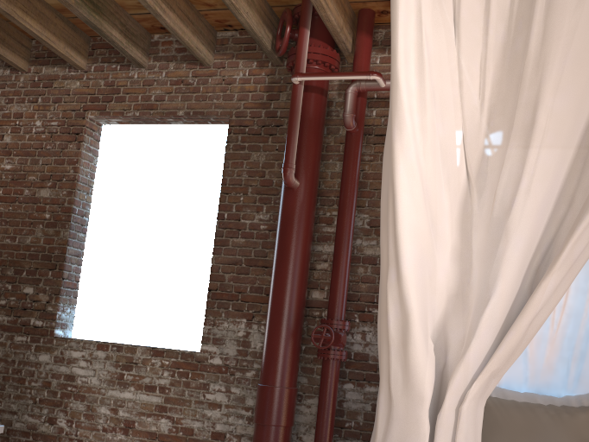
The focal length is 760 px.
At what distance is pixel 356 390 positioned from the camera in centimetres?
513

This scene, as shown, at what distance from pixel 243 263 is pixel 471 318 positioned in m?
4.11

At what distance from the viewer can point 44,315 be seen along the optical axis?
20.0 feet

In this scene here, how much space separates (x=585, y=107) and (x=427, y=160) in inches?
13.4

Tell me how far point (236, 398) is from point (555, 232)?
162 inches

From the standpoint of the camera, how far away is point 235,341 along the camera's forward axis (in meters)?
5.50

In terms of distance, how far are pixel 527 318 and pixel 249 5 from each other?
13.5ft

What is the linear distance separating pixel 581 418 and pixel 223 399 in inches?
112

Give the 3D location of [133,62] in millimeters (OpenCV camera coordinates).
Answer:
(-1284, -1258, 6145)

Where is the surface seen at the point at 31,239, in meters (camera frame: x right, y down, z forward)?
(-2.15, 0.15, 6.28)

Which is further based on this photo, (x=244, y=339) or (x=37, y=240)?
(x=37, y=240)

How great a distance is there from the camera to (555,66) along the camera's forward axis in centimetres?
156

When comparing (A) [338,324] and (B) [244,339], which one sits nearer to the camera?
(A) [338,324]

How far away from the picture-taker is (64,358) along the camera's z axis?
5956 millimetres

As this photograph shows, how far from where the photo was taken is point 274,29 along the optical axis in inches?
221

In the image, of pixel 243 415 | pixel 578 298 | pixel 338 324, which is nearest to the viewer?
pixel 578 298

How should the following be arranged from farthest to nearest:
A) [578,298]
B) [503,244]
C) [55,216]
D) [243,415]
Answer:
[55,216] → [243,415] → [578,298] → [503,244]

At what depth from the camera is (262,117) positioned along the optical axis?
5.78m

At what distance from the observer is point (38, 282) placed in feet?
20.3

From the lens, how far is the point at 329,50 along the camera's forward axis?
5.36 metres

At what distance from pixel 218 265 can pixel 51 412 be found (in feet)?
5.78

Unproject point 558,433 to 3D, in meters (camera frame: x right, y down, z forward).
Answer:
(1.14, 0.91, 3.21)

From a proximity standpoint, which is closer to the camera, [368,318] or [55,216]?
[368,318]
